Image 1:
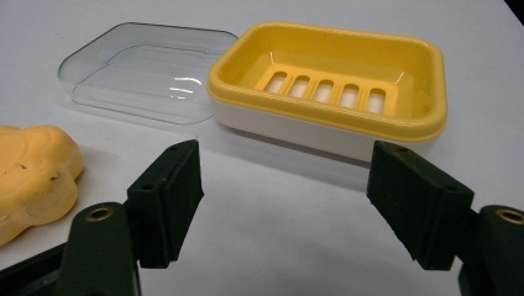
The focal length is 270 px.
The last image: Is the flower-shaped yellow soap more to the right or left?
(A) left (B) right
(A)
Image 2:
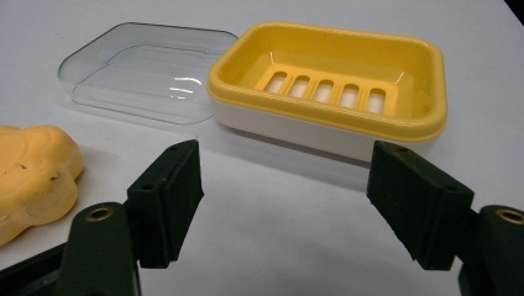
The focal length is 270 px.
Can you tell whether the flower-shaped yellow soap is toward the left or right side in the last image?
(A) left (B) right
(A)
